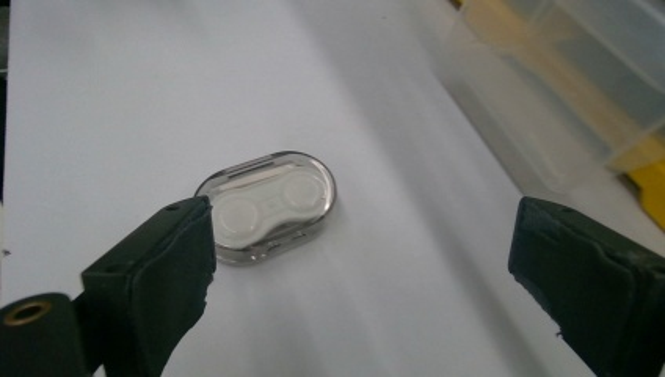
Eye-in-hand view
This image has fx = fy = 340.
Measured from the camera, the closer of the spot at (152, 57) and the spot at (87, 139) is the spot at (87, 139).
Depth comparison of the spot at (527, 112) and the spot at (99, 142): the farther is the spot at (527, 112).
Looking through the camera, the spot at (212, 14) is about ten inches away.
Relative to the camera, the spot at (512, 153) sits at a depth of eight inches.
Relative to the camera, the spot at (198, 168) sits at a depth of seven inches.
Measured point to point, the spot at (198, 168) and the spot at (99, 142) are two inches apart.
